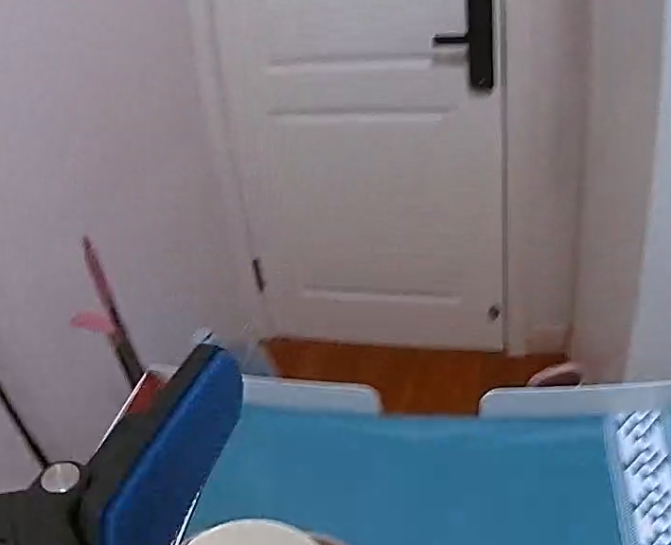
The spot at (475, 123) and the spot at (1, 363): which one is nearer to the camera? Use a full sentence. Between the spot at (475, 123) and the spot at (1, 363), the one that comes first in depth is the spot at (1, 363).
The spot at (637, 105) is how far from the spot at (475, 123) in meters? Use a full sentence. The straight-line distance between the spot at (475, 123) and the spot at (637, 105) is 0.74 m.
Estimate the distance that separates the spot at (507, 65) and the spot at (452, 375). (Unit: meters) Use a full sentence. The distance separating the spot at (507, 65) and the spot at (452, 375) is roughly 0.92 m.
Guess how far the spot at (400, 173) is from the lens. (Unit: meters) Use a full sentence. The depth of the spot at (400, 173) is 1.56 m.
